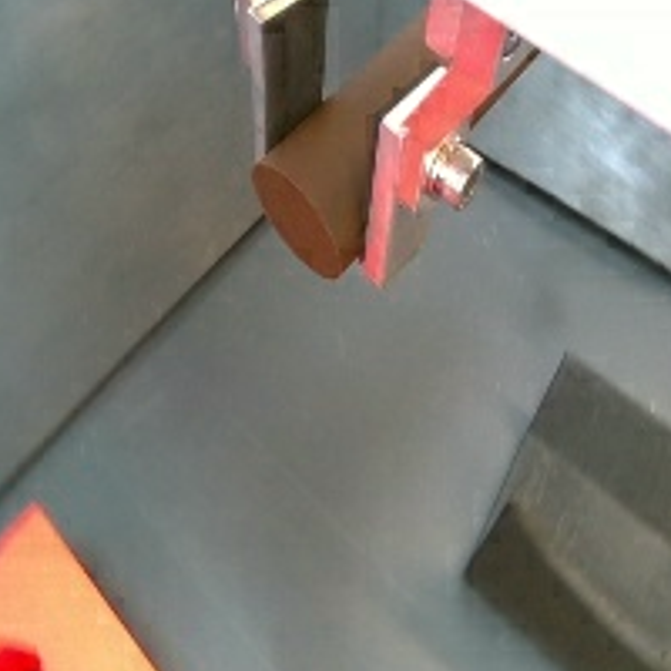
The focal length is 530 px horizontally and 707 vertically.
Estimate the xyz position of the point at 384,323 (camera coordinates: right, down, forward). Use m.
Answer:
(0.031, -0.006, 0.347)

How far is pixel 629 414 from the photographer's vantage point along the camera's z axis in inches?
11.39

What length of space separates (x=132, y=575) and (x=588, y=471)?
0.25m

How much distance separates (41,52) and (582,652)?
0.35 m

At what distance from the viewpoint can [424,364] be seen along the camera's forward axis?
336mm

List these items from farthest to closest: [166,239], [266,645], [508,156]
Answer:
1. [508,156]
2. [166,239]
3. [266,645]

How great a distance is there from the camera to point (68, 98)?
28.7 cm

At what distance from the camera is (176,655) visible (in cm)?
25.0

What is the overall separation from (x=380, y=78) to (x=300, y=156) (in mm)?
35

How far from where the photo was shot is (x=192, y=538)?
27.6 centimetres

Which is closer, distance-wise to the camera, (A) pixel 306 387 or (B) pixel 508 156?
(A) pixel 306 387

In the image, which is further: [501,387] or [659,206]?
[659,206]

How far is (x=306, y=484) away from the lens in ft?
0.96

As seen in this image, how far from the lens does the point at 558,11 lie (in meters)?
0.07

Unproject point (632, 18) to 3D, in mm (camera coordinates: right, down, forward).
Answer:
(35, -28, 63)

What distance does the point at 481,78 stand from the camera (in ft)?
0.36

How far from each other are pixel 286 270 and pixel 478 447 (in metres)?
0.15

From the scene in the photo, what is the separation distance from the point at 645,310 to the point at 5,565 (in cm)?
39.1

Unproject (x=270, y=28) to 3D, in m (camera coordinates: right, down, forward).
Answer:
(-0.017, -0.059, 0.131)

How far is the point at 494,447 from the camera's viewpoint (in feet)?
1.03

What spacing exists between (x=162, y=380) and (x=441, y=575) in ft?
0.59

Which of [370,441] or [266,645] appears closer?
[266,645]

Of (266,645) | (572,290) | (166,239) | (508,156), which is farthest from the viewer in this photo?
(508,156)
